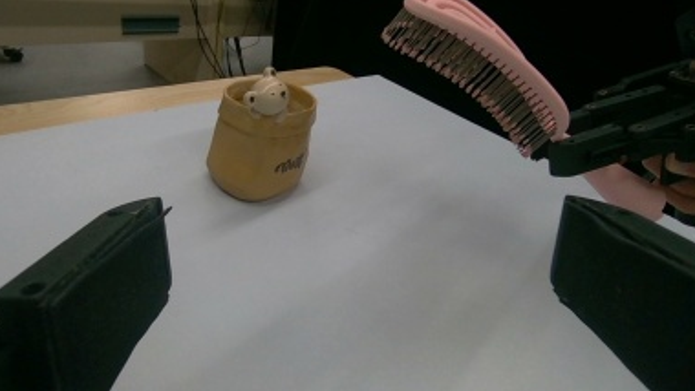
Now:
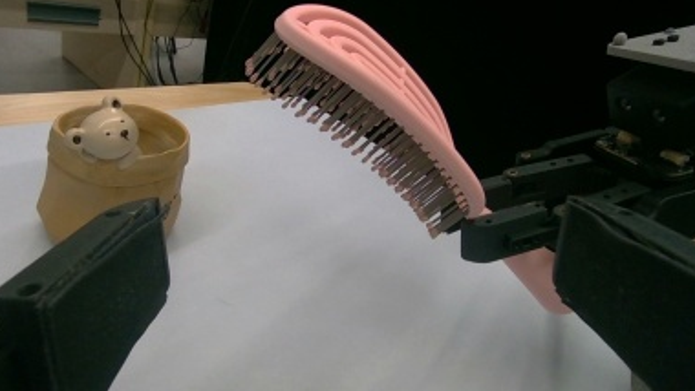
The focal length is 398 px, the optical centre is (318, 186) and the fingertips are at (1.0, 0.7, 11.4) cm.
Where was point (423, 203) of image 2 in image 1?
[518, 125]
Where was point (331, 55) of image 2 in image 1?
[450, 18]
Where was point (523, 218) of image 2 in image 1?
[602, 136]
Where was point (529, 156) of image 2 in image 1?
[606, 92]
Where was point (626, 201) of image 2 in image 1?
[693, 116]
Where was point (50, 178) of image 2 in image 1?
[219, 136]
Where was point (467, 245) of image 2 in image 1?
[554, 162]
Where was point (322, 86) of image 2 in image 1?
[439, 44]
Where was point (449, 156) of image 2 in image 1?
[540, 83]
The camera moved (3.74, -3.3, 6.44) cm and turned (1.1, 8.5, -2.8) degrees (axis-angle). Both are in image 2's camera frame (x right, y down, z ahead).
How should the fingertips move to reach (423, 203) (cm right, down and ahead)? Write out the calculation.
Match in image 1: (518, 125)
Lens distortion: small
Corrected for the turn = (518, 125) rotated by (-1.1, -8.5, 2.8) degrees = (451, 144)
Parallax in y = 144 - 203 = -59 px
Pixels from centre = 144 - 186 = -42 px
Depth = (focal length · move down - pixels from centre · move ahead) / parallax = (398 · (-3.3) - (-42) · 6.44) / (-59) = (-1313.4 - (-270.48)) / (-59) = -1042.92 / (-59) = 17.7 cm
Right of the camera = (x - centre x) · depth / focal length = (423 - 318) · 17.7 / 398 = 4.7 cm
Down from the camera = (y - centre y) · depth / focal length = (203 - 186) · 17.7 / 398 = 0.8 cm
Offset = (right, down, depth) - fingertips = (4.7, 0.8, 17.7) - (1.0, 0.7, 11.4) = (3.7, 0.1, 6.3) cm
Is that point where the fingertips would close? no
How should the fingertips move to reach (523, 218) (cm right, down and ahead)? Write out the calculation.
Match in image 1: (602, 136)
Lens distortion: small
Corrected for the turn = (602, 136) rotated by (-1.1, -8.5, 2.8) degrees = (522, 159)
Parallax in y = 159 - 218 = -59 px
Pixels from centre = 159 - 186 = -27 px
Depth = (focal length · move down - pixels from centre · move ahead) / parallax = (398 · (-3.3) - (-27) · 6.44) / (-59) = (-1313.4 - (-173.88)) / (-59) = -1139.52 / (-59) = 19.3 cm
Right of the camera = (x - centre x) · depth / focal length = (523 - 318) · 19.3 / 398 = 9.9 cm
Down from the camera = (y - centre y) · depth / focal length = (218 - 186) · 19.3 / 398 = 1.6 cm
Offset = (right, down, depth) - fingertips = (9.9, 1.6, 19.3) - (1.0, 0.7, 11.4) = (8.9, 0.9, 7.9) cm
Is that point where the fingertips would close? no
